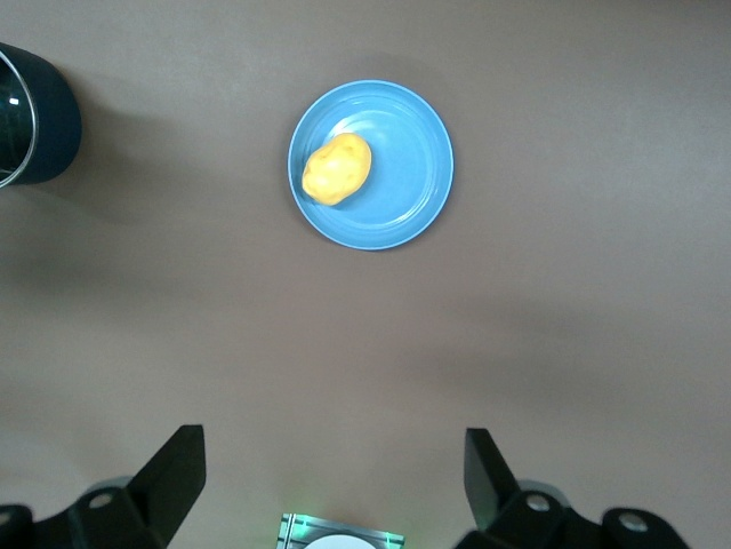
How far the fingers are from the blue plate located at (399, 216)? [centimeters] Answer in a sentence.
The separation between the fingertips and the blue plate located at (399, 216) measures 41.8 cm.
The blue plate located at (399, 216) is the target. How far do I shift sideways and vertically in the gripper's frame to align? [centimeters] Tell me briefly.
Go 5.3 cm right and 8.8 cm up.
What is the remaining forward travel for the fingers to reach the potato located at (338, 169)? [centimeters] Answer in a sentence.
Along the tool axis, the potato located at (338, 169) sits beyond the tool tip by 35.7 cm.
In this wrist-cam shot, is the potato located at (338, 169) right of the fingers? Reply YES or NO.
NO
